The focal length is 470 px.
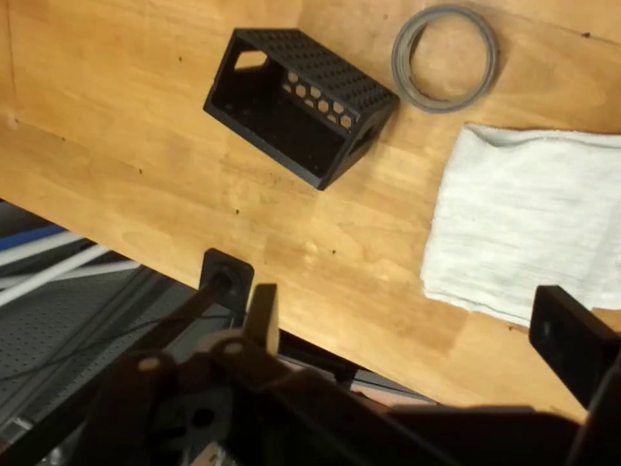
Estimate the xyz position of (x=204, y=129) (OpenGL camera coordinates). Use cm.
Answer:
(-13.2, 12.9, -59.4)

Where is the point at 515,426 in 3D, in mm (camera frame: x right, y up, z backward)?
(39, -37, -90)

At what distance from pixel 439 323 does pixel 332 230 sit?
0.173m

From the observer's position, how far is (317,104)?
49.3 centimetres

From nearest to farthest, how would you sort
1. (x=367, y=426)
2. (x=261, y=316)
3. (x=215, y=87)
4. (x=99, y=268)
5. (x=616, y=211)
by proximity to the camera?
1. (x=367, y=426)
2. (x=261, y=316)
3. (x=215, y=87)
4. (x=616, y=211)
5. (x=99, y=268)

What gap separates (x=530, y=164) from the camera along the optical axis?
0.466 metres

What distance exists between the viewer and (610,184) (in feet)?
1.452

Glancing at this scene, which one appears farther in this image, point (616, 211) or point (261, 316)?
point (616, 211)

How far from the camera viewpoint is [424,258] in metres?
0.541

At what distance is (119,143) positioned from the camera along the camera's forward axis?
0.652 meters

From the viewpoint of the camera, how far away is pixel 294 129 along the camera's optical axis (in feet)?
1.494

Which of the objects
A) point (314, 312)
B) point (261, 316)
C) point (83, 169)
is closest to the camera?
point (261, 316)

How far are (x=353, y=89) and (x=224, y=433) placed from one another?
1.163 ft

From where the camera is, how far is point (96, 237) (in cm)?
73.9

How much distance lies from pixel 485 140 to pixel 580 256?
0.155 m

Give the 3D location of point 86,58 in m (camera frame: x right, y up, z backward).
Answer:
(-0.290, 0.226, -0.619)

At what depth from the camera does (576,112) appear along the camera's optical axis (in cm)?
44.1

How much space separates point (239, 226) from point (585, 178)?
403 millimetres

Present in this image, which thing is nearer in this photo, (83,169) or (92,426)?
(92,426)

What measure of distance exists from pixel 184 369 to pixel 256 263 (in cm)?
53.1

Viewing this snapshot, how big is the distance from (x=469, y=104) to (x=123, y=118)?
1.450ft

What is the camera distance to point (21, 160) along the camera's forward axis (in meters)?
0.734

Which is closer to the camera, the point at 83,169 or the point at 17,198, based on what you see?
the point at 83,169
